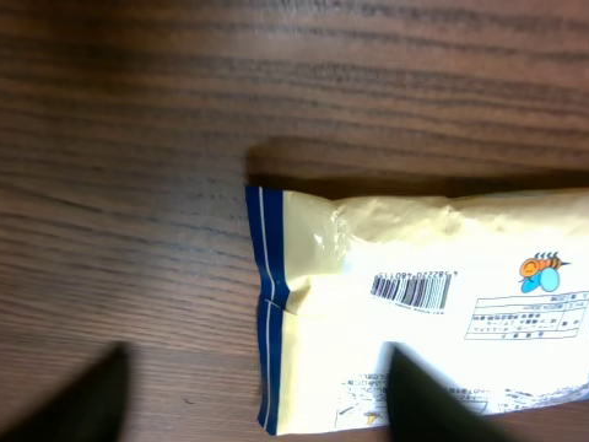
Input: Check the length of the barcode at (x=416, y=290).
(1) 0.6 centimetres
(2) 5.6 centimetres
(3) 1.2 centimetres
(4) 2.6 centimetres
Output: 4
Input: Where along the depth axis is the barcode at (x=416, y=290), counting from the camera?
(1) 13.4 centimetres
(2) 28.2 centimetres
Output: 1
